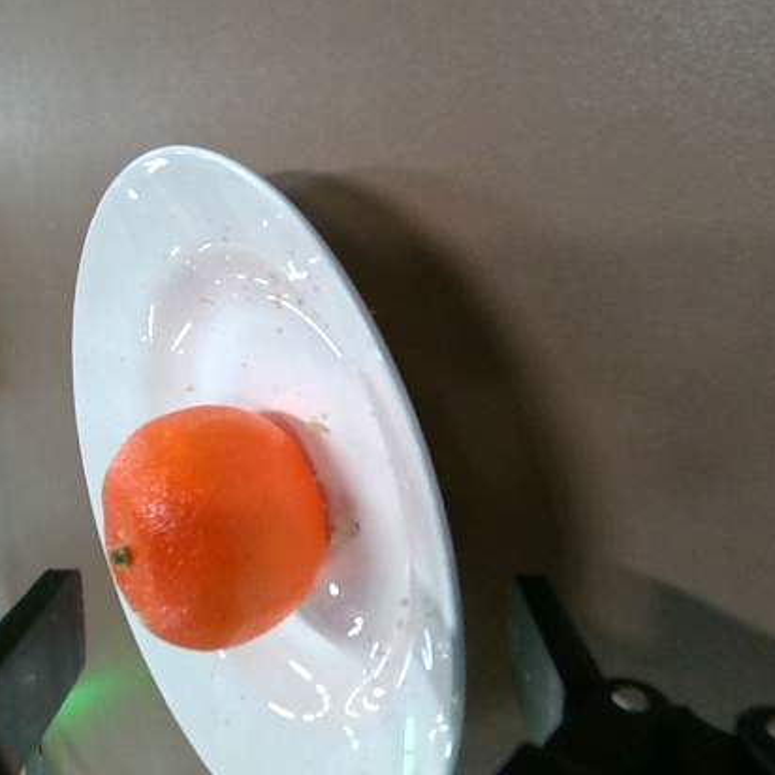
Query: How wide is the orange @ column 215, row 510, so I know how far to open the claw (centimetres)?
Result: About 6.5 centimetres, judging by the image.
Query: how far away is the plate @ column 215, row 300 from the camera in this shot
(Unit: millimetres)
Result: Depth: 257 millimetres.
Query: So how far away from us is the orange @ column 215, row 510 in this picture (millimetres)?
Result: 200 millimetres from the camera.
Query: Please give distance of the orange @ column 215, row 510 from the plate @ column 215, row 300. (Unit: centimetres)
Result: Close to 8.3 centimetres.
